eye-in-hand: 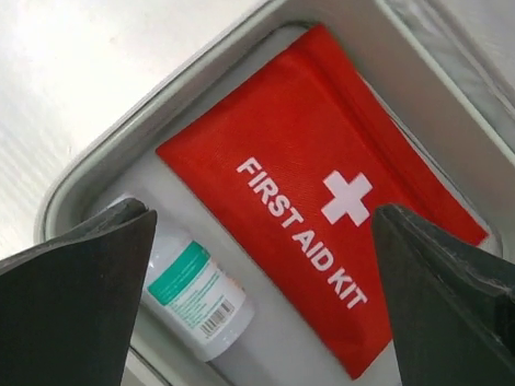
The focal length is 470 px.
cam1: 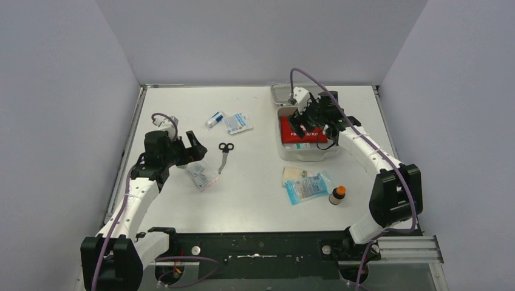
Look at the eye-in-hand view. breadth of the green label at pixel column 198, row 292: 4.4 cm
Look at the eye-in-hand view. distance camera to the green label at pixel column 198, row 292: 25.4 cm
